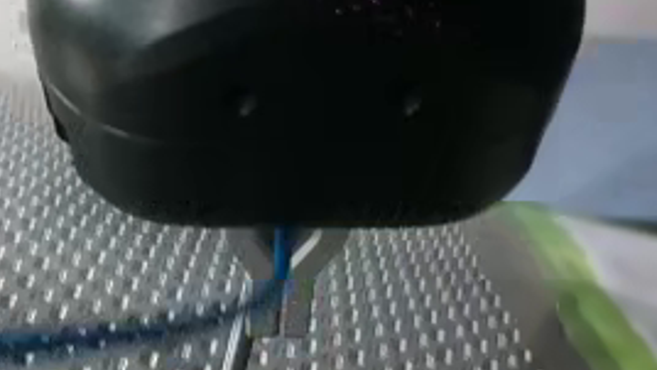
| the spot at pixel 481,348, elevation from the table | 0.0 cm |
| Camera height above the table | 13.9 cm |
